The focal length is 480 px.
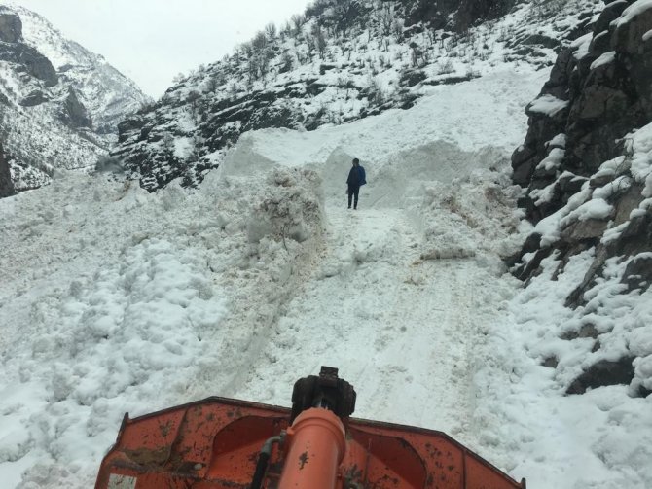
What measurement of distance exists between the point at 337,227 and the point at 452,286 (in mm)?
3090

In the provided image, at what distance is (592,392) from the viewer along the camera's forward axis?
436 centimetres

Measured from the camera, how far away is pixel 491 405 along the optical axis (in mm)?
4910

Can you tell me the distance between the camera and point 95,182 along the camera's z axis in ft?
47.5

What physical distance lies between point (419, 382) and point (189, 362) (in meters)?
2.67

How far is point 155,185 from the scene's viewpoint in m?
19.9

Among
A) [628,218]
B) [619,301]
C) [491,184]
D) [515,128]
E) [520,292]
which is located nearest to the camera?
[619,301]

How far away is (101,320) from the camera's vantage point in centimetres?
593

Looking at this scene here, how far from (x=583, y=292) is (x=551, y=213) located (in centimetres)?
295

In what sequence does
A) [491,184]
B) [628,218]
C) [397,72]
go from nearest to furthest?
[628,218], [491,184], [397,72]

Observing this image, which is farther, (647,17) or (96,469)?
(647,17)

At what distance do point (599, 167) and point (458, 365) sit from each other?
4.15m

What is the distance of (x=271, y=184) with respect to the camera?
9.27 meters

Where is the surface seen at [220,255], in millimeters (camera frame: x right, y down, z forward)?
(-1694, 172, 7672)

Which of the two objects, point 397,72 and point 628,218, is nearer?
point 628,218

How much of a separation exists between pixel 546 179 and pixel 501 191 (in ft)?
3.54

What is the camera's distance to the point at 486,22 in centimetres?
2542

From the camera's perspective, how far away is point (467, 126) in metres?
13.7

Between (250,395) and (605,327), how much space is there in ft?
12.5

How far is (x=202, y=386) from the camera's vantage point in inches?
210

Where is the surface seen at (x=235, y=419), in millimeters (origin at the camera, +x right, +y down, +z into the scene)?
(-599, 1165, 3180)

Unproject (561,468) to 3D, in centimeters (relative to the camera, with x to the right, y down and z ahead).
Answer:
(193, 184, 393)

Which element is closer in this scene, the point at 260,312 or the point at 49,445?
the point at 49,445
